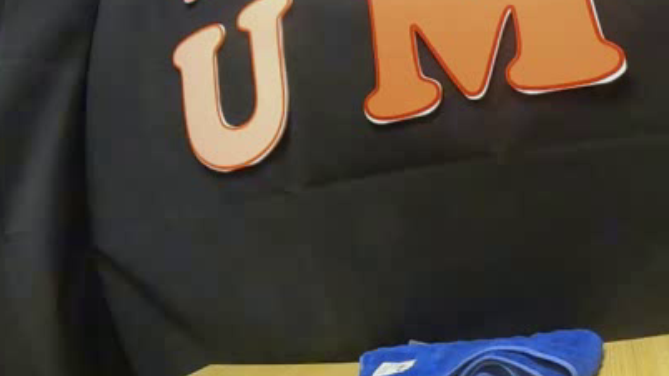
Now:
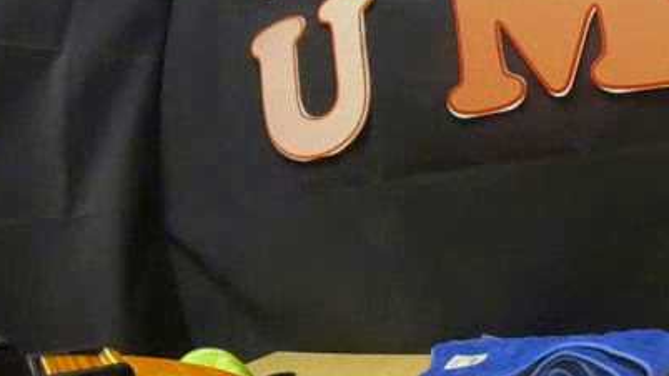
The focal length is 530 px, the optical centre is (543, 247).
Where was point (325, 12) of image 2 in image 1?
[244, 19]
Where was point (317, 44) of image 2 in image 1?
[236, 52]
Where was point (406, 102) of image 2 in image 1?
[325, 108]
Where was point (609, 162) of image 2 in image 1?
[525, 164]
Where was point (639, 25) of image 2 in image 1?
[554, 25]
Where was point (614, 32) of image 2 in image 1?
[529, 33]
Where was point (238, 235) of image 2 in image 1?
[166, 249]
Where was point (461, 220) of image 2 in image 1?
[381, 226]
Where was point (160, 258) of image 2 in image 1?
[93, 275]
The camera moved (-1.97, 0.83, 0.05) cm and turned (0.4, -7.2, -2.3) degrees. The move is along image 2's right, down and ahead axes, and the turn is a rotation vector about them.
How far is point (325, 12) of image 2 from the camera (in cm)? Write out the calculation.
Same point in image 1: (244, 19)
Lens distortion: too large to triangulate
Estimated depth: about 79.5 cm
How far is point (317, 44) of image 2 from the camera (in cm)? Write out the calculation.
Same point in image 1: (236, 52)
Lens distortion: too large to triangulate
Estimated depth: about 80.8 cm
